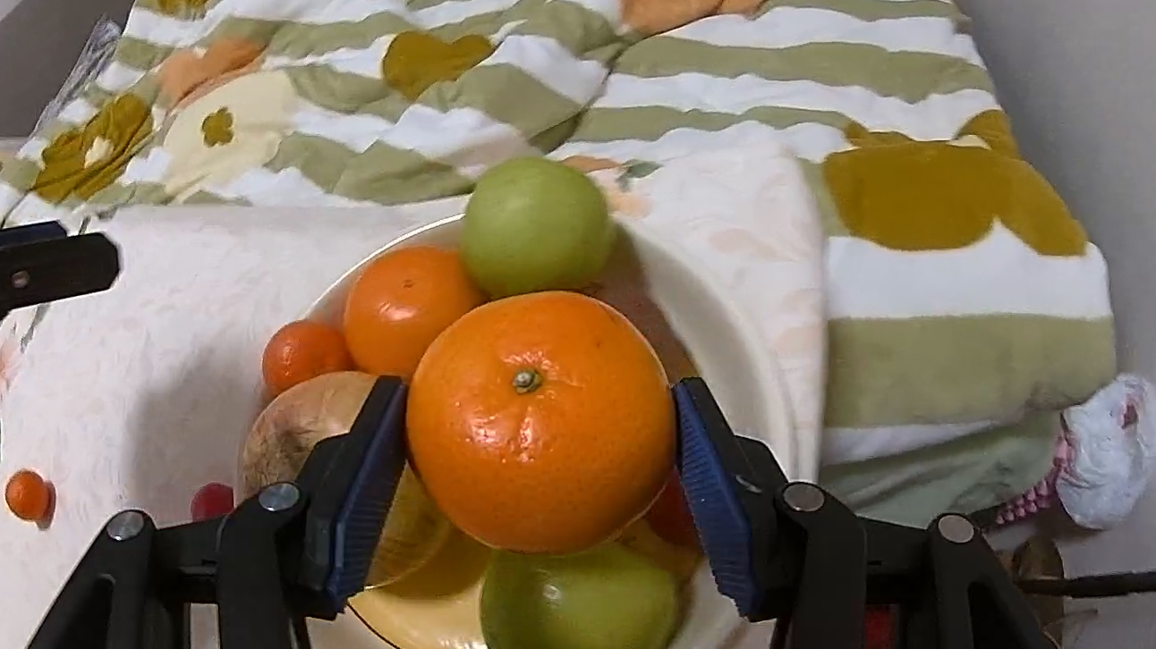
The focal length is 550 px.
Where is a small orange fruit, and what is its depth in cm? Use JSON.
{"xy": [538, 405], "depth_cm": 9.5}
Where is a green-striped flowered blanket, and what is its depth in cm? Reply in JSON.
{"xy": [259, 82], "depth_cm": 73.0}
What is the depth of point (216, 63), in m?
0.825
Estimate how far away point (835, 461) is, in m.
0.331
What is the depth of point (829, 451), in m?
0.324
